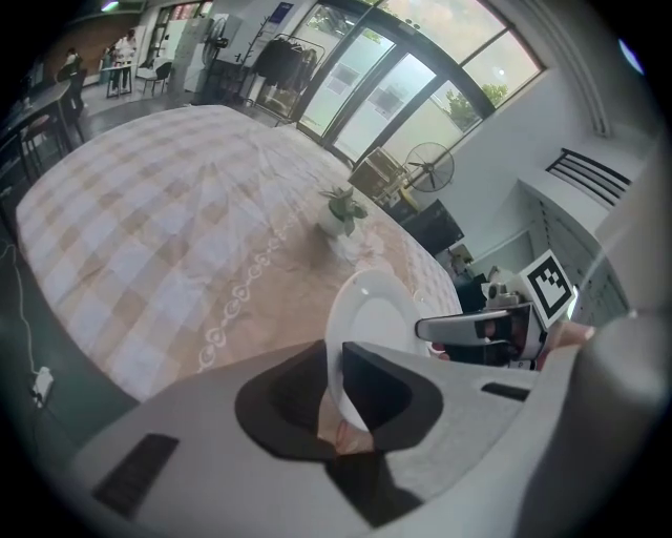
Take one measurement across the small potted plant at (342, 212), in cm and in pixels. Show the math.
Actual span ≈ 7.7 cm
Edge pixels: (319, 212), (366, 212)
Span in the image = 366 − 319 = 47 px
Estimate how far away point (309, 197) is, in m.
0.303
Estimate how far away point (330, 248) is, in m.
0.264
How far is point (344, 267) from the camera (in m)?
0.262
